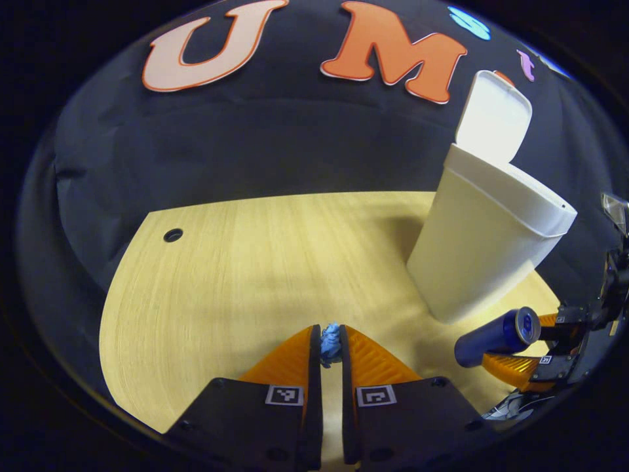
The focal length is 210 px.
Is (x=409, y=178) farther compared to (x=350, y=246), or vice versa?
(x=409, y=178)

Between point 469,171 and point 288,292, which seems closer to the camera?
point 469,171

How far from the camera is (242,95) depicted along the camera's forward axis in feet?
0.972

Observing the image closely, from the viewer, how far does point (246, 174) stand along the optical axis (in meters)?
0.455

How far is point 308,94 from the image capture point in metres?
0.329

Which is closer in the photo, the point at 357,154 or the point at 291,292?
the point at 291,292

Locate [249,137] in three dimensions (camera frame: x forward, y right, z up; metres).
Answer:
(0.381, -0.139, 0.232)

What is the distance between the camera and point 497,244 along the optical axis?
17.9cm

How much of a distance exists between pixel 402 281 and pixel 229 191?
1.501 ft

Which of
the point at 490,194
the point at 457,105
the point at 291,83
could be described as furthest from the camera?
the point at 457,105

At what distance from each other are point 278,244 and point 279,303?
14.7 cm

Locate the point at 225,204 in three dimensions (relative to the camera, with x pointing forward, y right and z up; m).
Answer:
(0.505, -0.233, 0.094)

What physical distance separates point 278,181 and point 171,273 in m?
0.339

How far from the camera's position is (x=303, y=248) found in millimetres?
418

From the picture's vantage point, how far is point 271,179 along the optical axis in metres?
0.485

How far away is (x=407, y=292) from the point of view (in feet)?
1.163

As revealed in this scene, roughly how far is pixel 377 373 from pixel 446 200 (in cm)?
29.1

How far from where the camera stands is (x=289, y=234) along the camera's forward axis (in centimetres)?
44.6

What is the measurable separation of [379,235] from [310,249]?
172 mm

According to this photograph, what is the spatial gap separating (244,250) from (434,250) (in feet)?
1.157

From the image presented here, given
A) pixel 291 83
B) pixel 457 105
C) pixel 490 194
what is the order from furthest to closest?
pixel 457 105 → pixel 291 83 → pixel 490 194

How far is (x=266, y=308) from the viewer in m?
0.306

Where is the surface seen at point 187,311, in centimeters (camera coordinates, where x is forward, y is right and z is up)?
(27.6, -20.9, -13.6)
